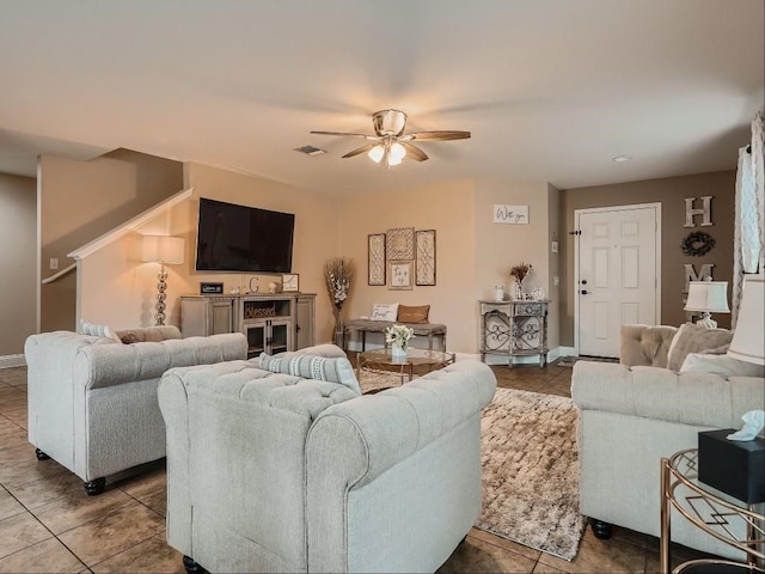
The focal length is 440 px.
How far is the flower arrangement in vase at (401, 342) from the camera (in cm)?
376.0
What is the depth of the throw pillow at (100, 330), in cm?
260.0
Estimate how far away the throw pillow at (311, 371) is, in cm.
156.2
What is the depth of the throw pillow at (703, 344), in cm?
233.0
